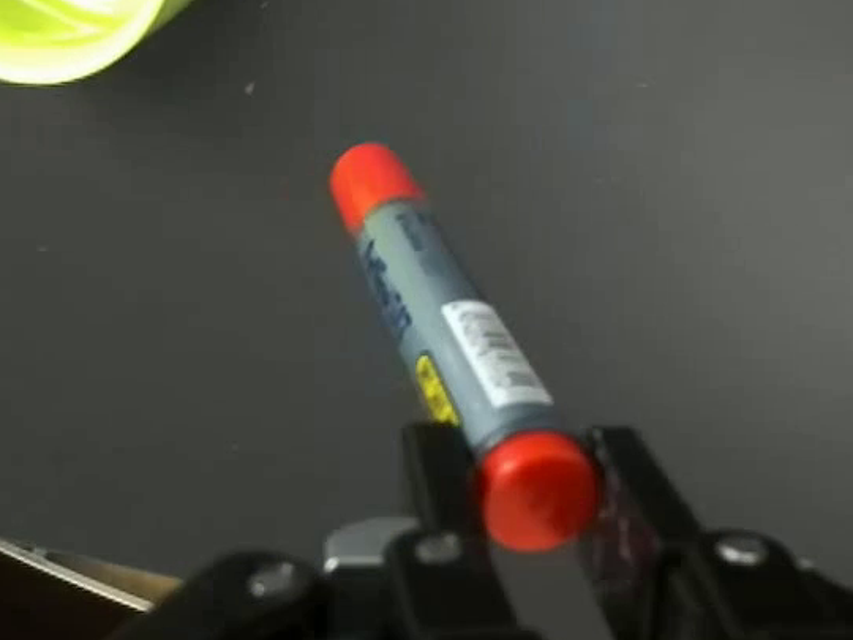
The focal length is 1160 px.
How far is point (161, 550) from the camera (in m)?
0.515
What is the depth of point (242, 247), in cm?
44.7
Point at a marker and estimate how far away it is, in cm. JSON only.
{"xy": [485, 399], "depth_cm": 17.1}
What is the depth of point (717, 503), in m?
0.473
